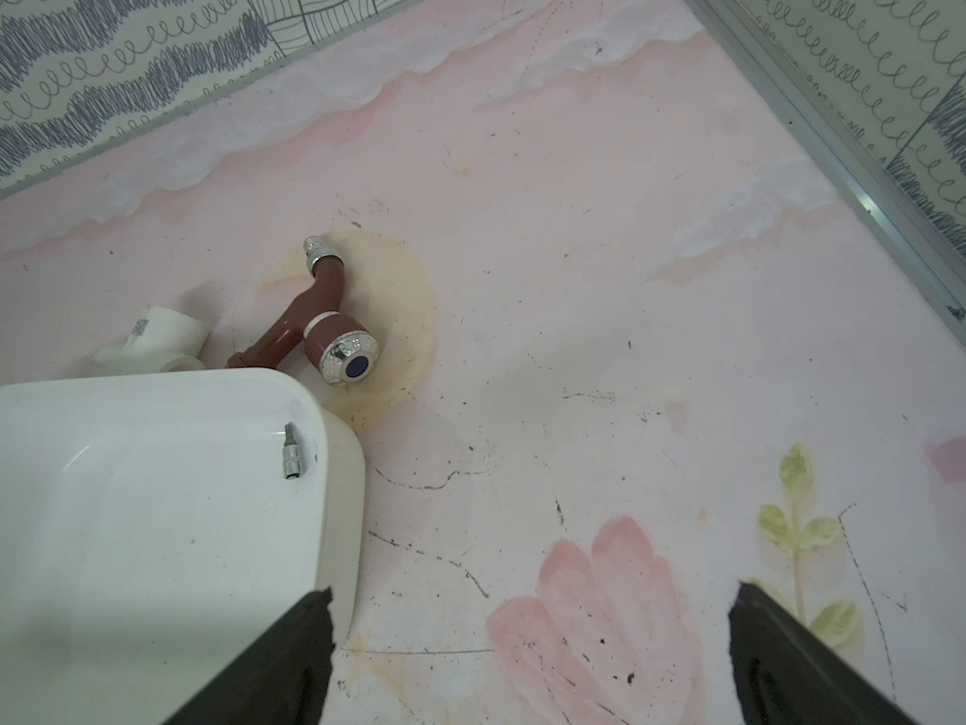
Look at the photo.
Tell me whether the brown tap fitting at (x=341, y=347) sits left of the fingers. Return a boolean.
Answer: True
